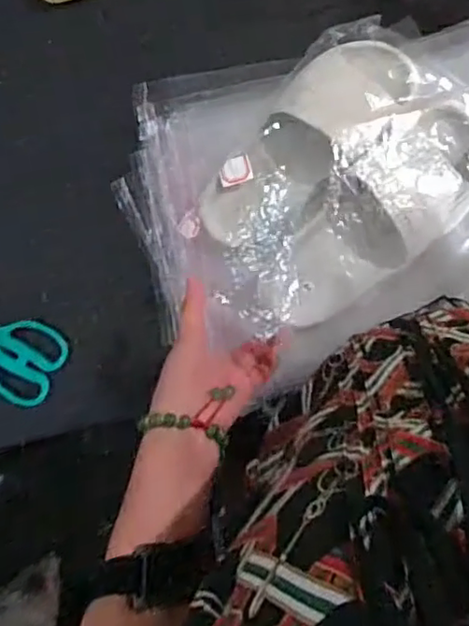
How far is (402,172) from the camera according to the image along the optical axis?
54.3 centimetres

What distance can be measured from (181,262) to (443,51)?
1.183 ft

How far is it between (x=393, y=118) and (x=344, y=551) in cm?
40.7

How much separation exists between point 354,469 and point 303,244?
0.335 metres

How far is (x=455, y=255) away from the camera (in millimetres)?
582

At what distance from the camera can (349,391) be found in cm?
39.8

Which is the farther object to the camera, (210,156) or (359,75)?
(210,156)

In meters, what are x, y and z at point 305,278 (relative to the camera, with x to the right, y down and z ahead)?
(0.074, -0.035, 0.616)

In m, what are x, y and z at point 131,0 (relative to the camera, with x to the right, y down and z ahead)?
(-0.126, -0.374, 0.691)

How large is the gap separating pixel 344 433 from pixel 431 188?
0.988 ft

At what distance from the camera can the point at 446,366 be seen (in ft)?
1.184

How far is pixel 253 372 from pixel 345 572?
320mm

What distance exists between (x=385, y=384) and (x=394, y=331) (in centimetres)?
6.2

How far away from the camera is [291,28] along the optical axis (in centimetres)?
69.7

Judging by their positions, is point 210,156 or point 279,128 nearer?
point 279,128

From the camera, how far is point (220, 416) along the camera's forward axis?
52.0cm

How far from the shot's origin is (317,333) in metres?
0.640

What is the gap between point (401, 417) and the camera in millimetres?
334

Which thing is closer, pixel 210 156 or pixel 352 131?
pixel 352 131

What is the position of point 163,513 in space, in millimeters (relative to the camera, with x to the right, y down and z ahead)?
(-44, 135, 481)

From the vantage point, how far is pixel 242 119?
625mm
